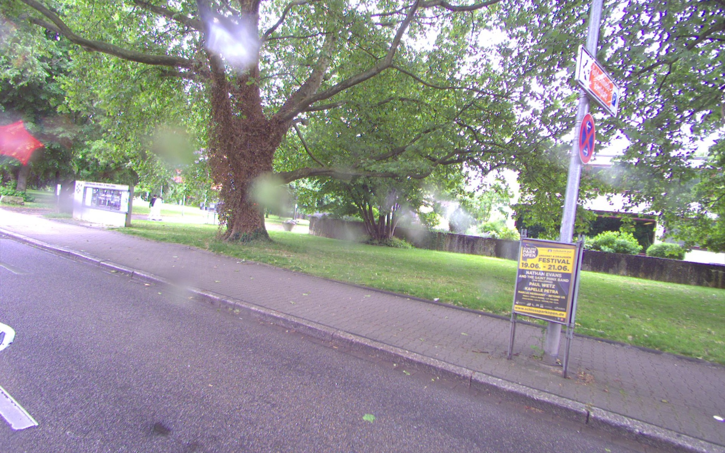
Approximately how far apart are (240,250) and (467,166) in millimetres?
10327

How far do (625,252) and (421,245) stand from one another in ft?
40.6

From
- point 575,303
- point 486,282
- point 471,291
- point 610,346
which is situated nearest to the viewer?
point 575,303

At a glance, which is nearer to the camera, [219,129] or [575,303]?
[575,303]

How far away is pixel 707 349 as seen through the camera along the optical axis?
5858mm

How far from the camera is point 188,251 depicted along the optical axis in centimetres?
1147

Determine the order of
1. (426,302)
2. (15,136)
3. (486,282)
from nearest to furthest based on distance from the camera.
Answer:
(426,302), (486,282), (15,136)

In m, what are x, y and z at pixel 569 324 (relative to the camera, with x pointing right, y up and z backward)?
(2.38, -0.97, -4.32)

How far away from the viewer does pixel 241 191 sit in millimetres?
13249

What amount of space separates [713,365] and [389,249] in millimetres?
17231

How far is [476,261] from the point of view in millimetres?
19189

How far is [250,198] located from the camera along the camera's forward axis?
13.1 metres

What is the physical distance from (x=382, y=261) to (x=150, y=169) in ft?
39.6

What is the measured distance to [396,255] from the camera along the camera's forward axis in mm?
17942

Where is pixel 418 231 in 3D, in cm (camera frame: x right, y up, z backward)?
(396, 35, -2699)

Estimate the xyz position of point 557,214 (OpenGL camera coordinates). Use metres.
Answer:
(8.31, 0.90, -16.03)

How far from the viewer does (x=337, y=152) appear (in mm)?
21183

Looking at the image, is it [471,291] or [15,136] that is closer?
[471,291]

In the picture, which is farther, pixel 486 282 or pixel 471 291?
pixel 486 282

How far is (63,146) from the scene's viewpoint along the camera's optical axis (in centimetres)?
2733

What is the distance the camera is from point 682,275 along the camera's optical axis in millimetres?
20887

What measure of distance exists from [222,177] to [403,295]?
7814 mm

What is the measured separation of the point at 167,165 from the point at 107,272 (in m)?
15.8
